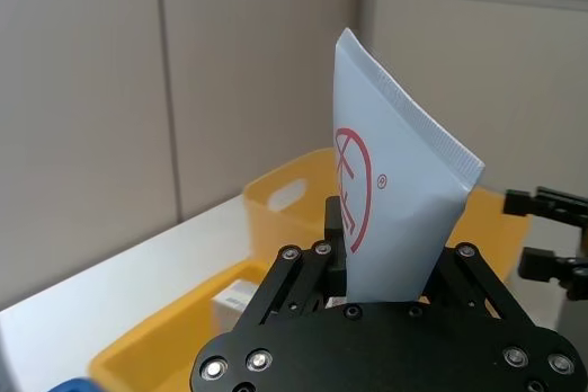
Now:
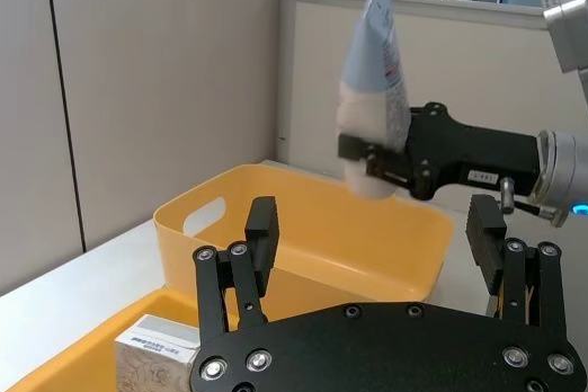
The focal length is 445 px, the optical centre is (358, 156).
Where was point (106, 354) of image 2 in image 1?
[204, 311]
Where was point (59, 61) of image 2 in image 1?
[165, 49]
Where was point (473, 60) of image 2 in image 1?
[557, 48]
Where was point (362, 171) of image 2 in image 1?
moved
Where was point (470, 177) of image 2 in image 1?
moved
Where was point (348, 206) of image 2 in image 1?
hidden
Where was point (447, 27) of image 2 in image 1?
[530, 14]
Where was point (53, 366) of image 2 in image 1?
[161, 316]
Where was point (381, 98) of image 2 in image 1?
moved
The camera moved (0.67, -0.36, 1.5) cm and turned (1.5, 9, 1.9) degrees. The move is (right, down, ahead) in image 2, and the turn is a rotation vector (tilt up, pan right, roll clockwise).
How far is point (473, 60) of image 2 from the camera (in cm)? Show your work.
Same point in image 1: (557, 48)
Lens distortion: small
Corrected for the turn = (557, 48) rotated by (-1.5, -9, -1.9) degrees = (474, 61)
Disparity in x = 474 - 473 = 1 px, too small to triangulate
Estimated depth ≈ 67.6 cm
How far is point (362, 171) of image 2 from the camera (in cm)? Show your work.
Same point in image 1: it moved, so can't triangulate
Estimated depth ≈ 33.2 cm
